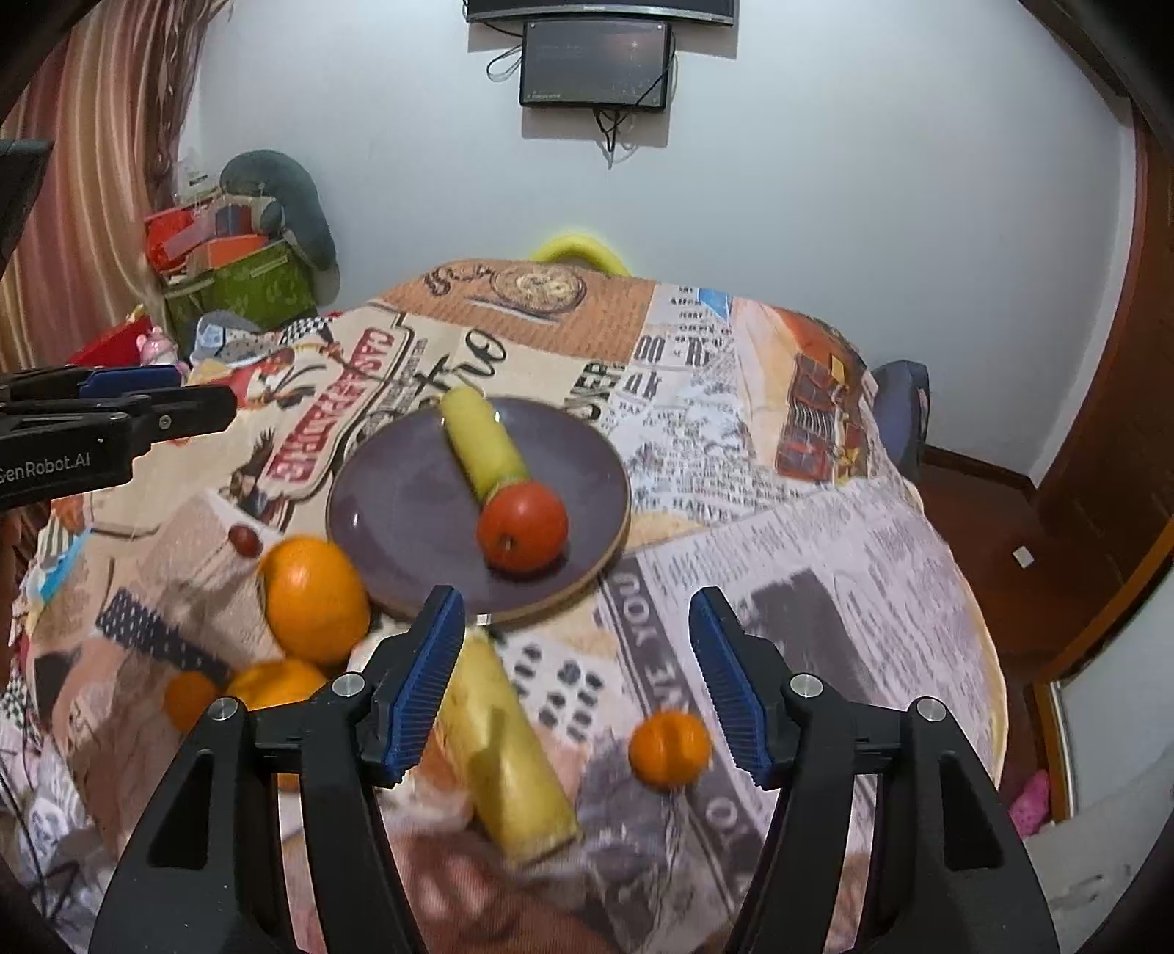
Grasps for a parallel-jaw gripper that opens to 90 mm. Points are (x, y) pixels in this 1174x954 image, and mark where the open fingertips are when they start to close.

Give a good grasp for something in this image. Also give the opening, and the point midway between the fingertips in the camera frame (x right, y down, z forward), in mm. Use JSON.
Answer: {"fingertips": [[624, 710], [707, 795]], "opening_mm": 59, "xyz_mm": [43, 124, 183]}

